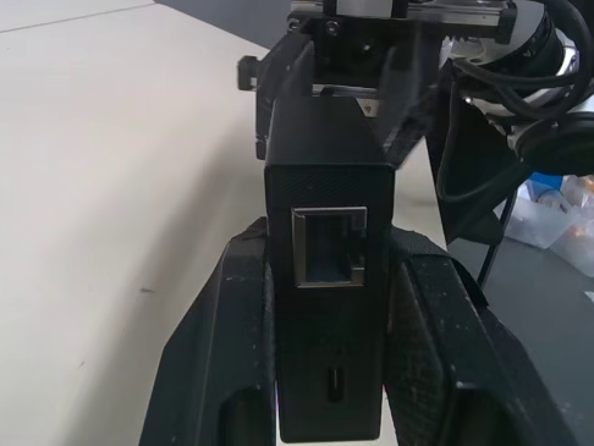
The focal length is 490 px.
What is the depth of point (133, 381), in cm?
17.2
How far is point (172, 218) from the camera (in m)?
0.257
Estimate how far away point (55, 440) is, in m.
0.146
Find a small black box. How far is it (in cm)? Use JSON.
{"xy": [330, 266], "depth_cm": 7.8}
